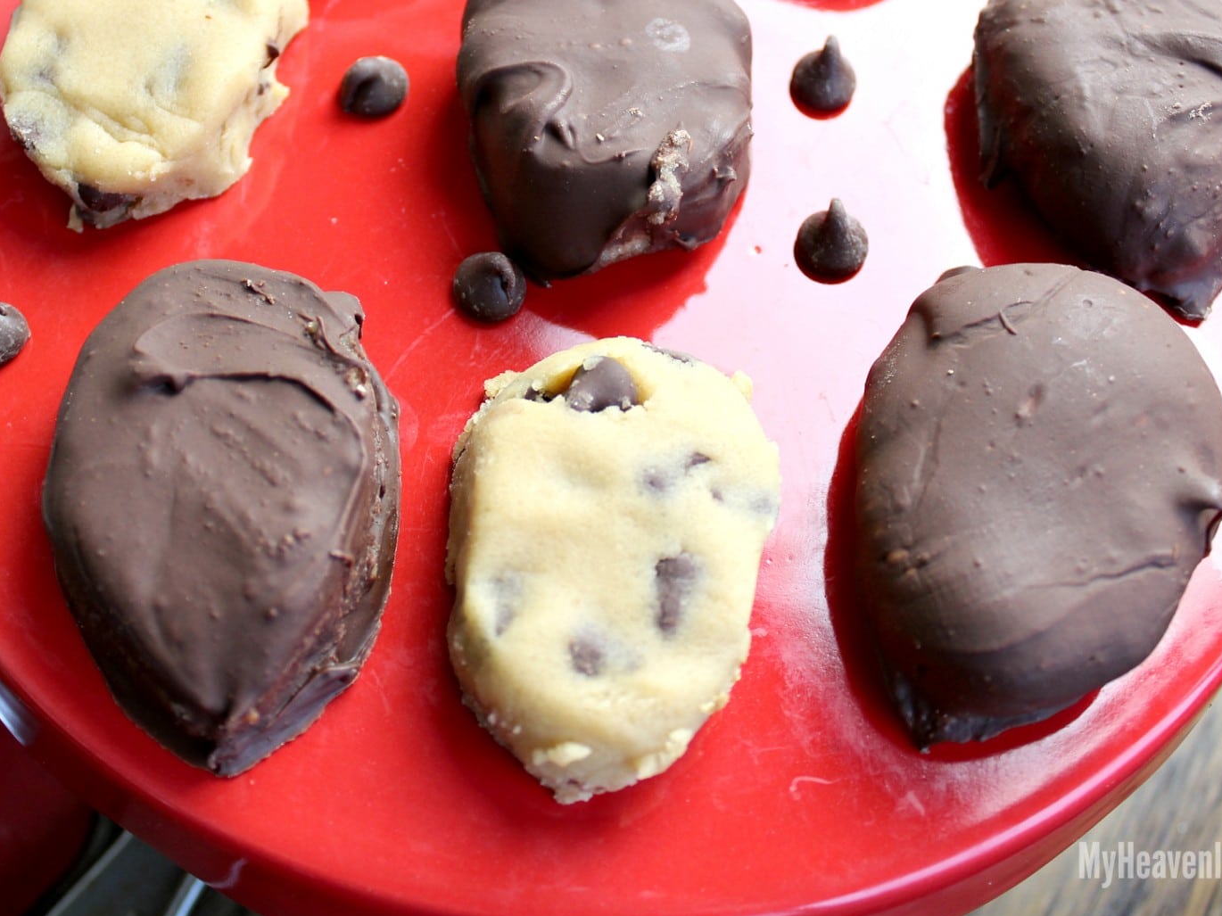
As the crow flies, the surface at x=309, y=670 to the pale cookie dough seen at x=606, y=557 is 4.2 centimeters.
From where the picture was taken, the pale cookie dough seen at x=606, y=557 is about 25.8 centimeters away.
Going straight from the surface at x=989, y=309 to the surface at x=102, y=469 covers 12.4 centimeters.
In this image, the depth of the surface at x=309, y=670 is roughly 25.6 centimeters.
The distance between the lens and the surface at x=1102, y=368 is 26.5 centimeters.
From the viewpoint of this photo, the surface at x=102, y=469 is 25.9 centimeters away.
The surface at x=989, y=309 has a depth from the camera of 27.3 centimeters.
